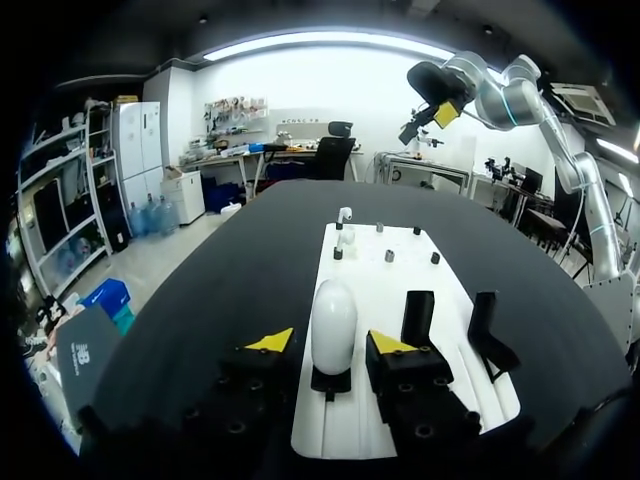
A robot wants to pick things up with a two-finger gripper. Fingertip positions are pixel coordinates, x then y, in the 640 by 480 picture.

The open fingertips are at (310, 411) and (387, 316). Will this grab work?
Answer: No

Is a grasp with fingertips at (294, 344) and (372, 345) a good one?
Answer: Yes

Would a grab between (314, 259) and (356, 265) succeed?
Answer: No

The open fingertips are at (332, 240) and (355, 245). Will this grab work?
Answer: Yes

